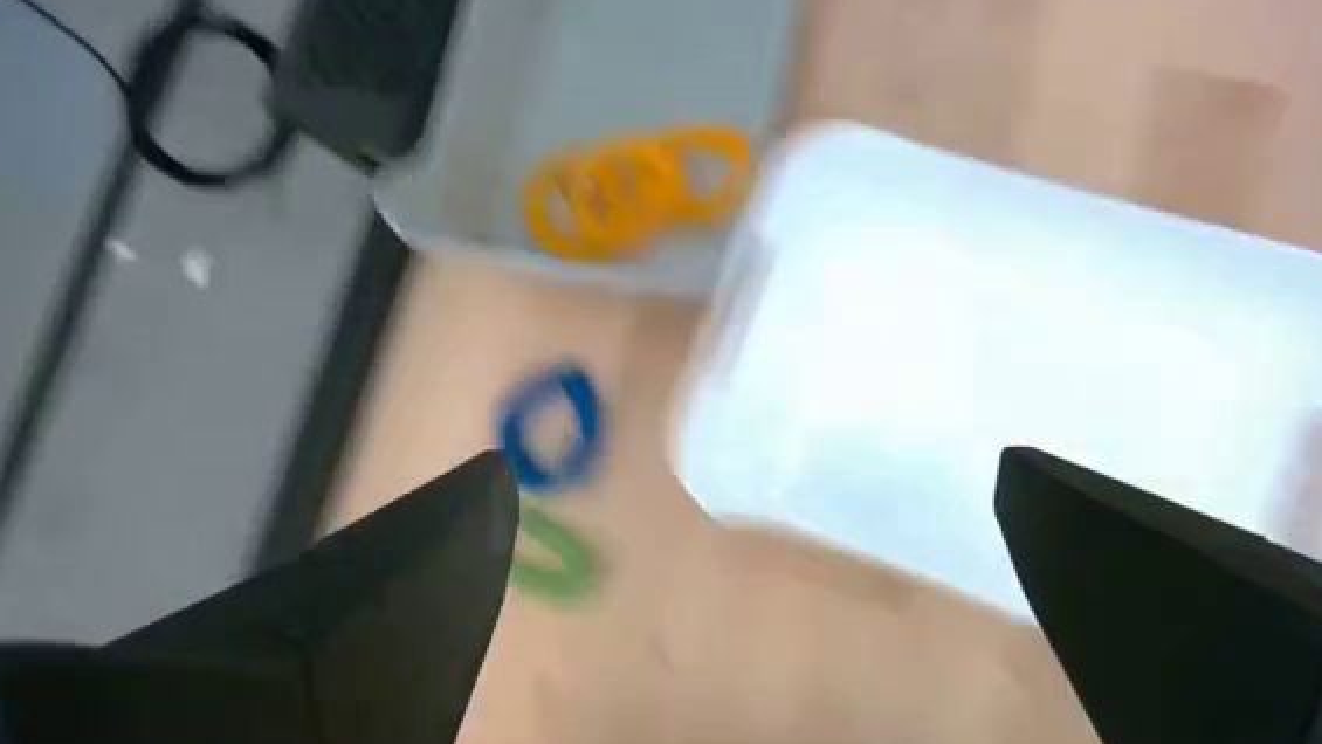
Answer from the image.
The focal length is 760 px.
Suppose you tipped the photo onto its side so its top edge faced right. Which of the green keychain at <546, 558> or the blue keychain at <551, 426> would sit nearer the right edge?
The blue keychain
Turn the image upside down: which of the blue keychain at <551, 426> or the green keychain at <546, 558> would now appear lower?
The blue keychain
